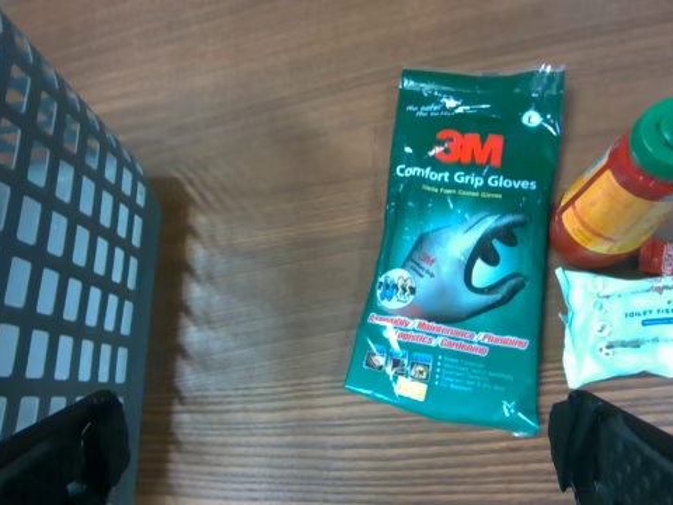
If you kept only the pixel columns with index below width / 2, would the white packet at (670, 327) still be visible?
no
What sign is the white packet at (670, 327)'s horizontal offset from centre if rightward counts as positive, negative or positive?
positive
